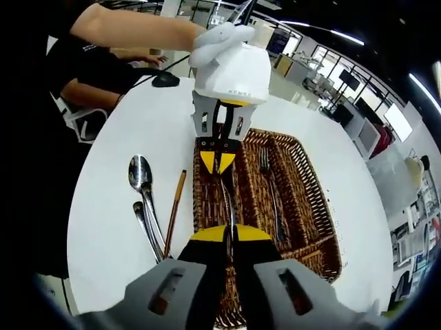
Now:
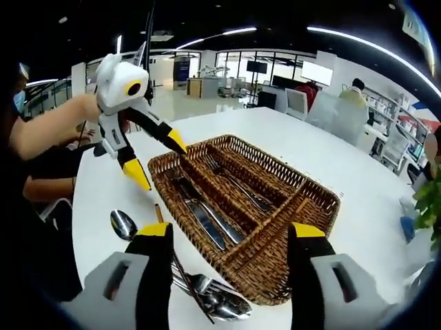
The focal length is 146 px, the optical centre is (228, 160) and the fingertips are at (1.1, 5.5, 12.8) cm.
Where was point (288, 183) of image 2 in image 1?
[316, 225]
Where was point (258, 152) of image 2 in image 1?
[312, 176]
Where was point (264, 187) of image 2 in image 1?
[294, 217]
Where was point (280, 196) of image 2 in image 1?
[300, 233]
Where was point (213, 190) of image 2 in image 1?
[247, 190]
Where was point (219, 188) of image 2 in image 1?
[254, 192]
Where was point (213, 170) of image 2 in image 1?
[261, 167]
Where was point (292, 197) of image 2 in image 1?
[309, 247]
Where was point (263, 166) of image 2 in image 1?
[307, 192]
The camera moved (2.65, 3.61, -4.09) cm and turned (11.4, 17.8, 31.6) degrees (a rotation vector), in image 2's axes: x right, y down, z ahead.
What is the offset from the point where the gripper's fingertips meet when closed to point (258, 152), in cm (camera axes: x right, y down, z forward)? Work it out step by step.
Match in image 1: (312, 176)
Lens distortion: too large to triangulate
Estimated depth: about 37.5 cm
Right of the camera = (x - centre x) * depth / focal length = (258 - 228) * 37.5 / 146 = 7.7 cm
Down from the camera = (y - centre y) * depth / focal length = (152 - 160) * 37.5 / 146 = -2.1 cm
From the fingertips = (right, down, depth) - fingertips = (7.7, -2.1, 37.5) - (1.1, 5.5, 12.8) = (6.6, -7.6, 24.7) cm
If I closed now, would that point be between the fingertips? no
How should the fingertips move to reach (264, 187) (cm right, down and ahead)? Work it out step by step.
Match in image 1: (294, 217)
Lens distortion: large, but it mostly cancels out here
Without the rotation = (294, 217) rotated by (-11.4, -17.8, -31.6) degrees = (275, 212)
Shift in y = 212 - 187 = 25 px
Pixels from centre = 212 - 160 = 52 px
Depth = (focal length * move down - pixels from centre * move ahead) / shift = (146 * 3.61 - 52 * (-4.09)) / 25 = (527.06 - (-212.68)) / 25 = 739.74 / 25 = 29.6 cm
Right of the camera: about 7.6 cm
Down from the camera: about 5.6 cm
From the fingertips = (right, down, depth) - fingertips = (7.6, 5.6, 29.6) - (1.1, 5.5, 12.8) = (6.5, 0.1, 16.8) cm
If I closed now, would that point be between the fingertips? no
